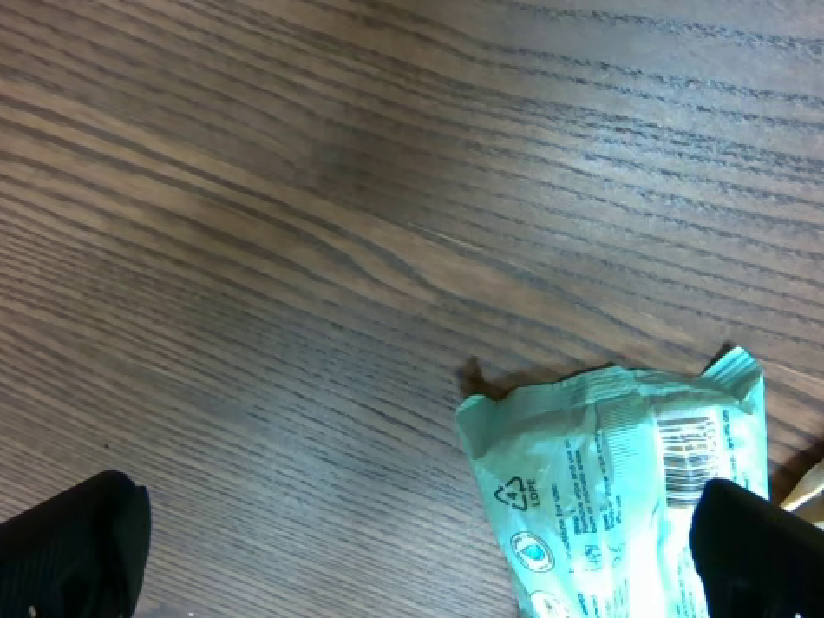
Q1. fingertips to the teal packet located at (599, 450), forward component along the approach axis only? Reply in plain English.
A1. Counting only the direction the gripper points, the teal packet located at (599, 450) is ahead of the jaw tips by 0.044 m.

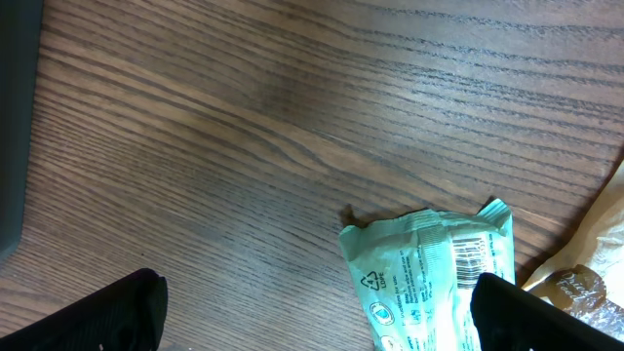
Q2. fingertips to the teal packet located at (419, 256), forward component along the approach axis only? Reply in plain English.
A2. Counting only the direction the gripper points, the teal packet located at (419, 256) is ahead of the jaw tips by 0.044 m.

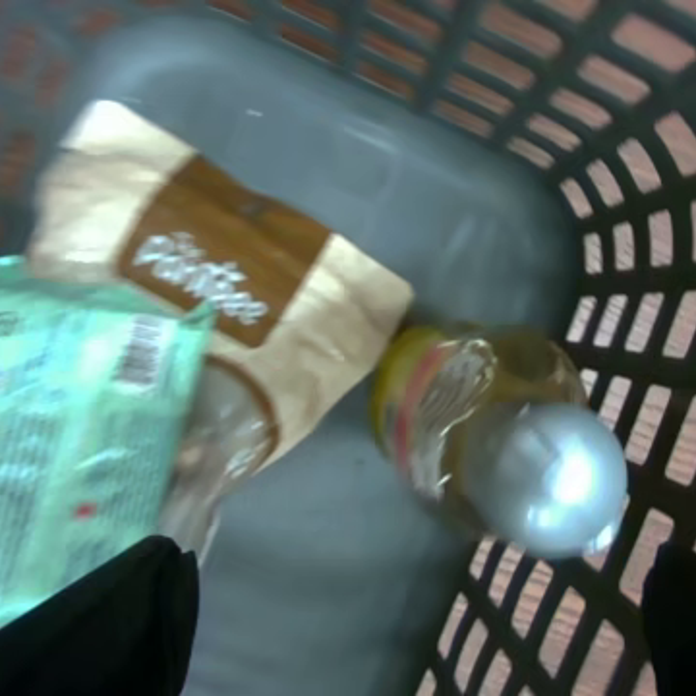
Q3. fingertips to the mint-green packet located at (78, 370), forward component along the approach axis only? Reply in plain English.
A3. Counting only the direction the gripper points, the mint-green packet located at (78, 370) is ahead of the jaw tips by 0.129 m.

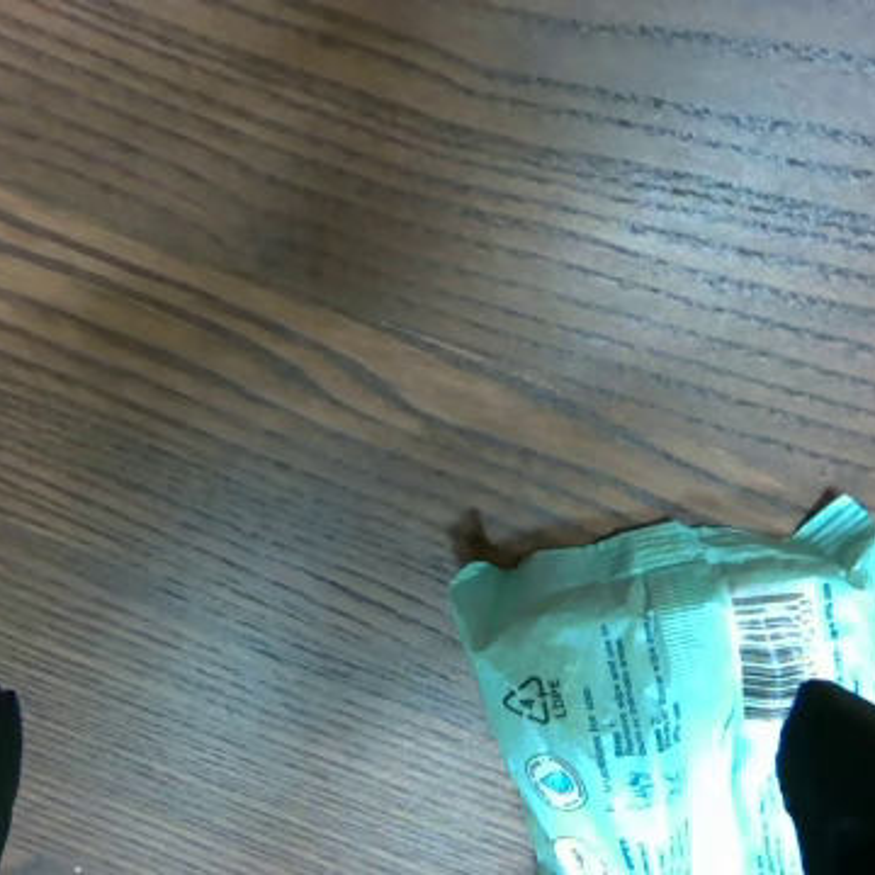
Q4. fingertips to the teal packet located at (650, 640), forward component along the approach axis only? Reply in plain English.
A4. Counting only the direction the gripper points, the teal packet located at (650, 640) is ahead of the jaw tips by 0.044 m.

